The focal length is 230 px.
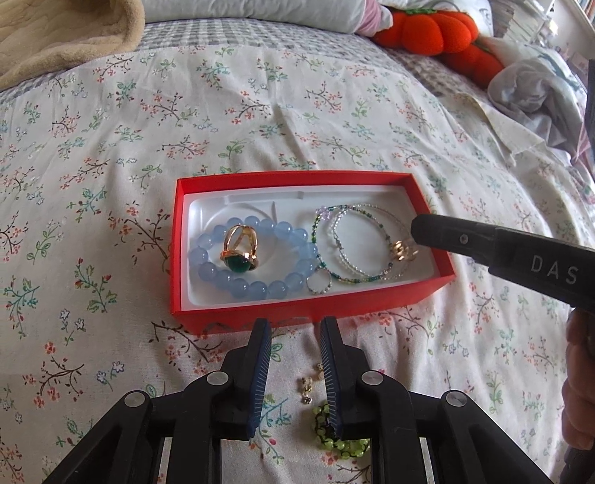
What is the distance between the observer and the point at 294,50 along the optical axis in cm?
36.0

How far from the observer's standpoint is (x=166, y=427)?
0.202 ft

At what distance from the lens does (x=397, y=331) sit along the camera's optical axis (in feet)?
0.631

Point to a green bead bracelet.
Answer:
(334, 439)

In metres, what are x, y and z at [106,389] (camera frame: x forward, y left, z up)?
(0.132, 0.128, -0.093)

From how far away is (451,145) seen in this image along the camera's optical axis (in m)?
0.388

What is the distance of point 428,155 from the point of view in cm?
33.4

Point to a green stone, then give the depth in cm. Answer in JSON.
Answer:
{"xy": [240, 253], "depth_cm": 15.2}

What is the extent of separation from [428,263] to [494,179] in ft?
0.958

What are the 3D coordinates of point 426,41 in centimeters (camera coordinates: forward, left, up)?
(51.4, -34.5, 56.3)

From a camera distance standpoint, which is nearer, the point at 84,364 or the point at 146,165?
the point at 84,364

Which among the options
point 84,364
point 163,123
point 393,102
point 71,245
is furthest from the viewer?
point 393,102

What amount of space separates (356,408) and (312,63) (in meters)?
0.431

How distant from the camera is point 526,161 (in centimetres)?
38.1

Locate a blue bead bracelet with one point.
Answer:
(238, 286)

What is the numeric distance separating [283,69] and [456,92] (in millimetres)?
405

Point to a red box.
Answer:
(372, 303)

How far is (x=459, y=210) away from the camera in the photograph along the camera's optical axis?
0.286 meters

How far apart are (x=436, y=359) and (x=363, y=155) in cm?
22.3

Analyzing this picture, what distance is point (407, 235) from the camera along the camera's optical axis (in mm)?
197

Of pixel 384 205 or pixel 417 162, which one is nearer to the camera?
pixel 384 205

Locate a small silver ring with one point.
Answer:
(318, 282)
